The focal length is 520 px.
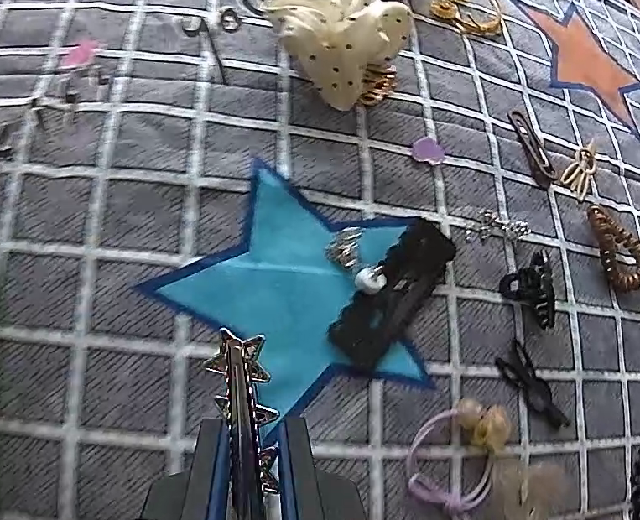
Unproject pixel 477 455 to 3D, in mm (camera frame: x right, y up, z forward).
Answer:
(79, -92, 231)

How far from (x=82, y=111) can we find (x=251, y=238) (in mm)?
109

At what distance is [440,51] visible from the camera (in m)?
0.323

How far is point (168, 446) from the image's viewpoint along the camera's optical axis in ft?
0.634

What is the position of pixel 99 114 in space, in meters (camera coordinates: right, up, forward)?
(-0.108, 0.075, 0.237)

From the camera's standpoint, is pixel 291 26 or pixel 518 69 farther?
pixel 518 69

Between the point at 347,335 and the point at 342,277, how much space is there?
0.093 ft

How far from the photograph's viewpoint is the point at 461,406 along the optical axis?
229mm

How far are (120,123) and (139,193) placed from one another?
4.1 cm

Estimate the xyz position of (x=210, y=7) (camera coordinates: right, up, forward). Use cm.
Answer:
(-6.1, 15.4, 28.3)

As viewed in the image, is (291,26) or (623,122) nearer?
(291,26)

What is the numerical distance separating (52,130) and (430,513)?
0.258m

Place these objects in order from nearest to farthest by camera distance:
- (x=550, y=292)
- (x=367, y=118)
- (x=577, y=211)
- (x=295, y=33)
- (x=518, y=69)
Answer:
(x=295, y=33)
(x=550, y=292)
(x=367, y=118)
(x=577, y=211)
(x=518, y=69)

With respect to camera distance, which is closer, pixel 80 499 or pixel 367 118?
pixel 80 499

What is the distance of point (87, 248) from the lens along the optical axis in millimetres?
212

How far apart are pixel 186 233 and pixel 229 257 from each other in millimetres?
22

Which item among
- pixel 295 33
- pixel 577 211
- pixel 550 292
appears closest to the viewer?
pixel 295 33

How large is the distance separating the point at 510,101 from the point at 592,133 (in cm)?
7.9

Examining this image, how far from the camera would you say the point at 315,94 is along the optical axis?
0.278m

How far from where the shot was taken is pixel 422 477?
0.710 ft

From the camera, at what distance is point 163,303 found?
21.4cm

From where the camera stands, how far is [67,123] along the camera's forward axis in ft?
0.757

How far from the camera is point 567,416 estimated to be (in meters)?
0.254
